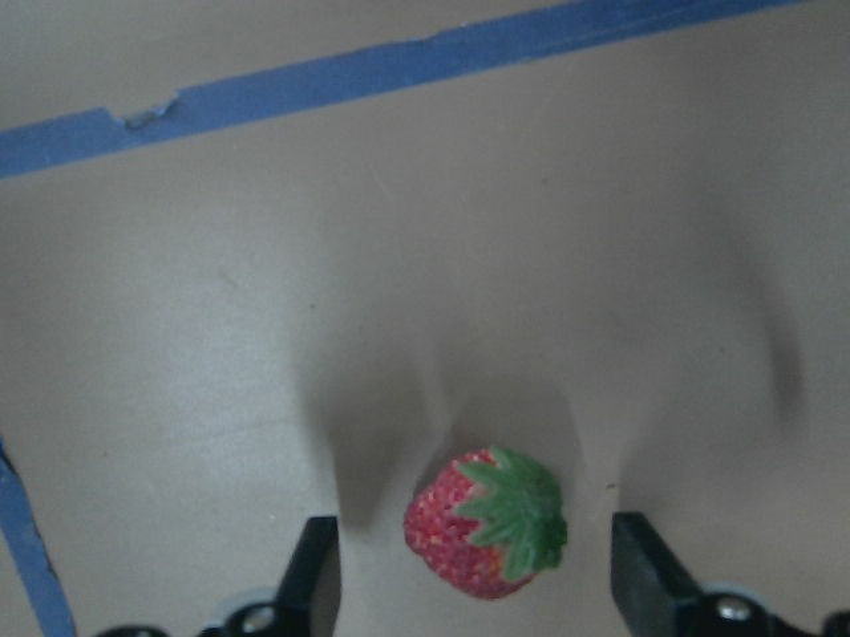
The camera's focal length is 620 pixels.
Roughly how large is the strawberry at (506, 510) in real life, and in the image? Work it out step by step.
True size ≈ 3.4 cm
Opposite edges: (441, 577), (546, 471)
Size in the image = √((546 - 441)² + (577 - 471)²) = 149 px
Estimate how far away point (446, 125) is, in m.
0.138
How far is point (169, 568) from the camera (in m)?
0.162
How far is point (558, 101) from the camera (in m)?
0.137
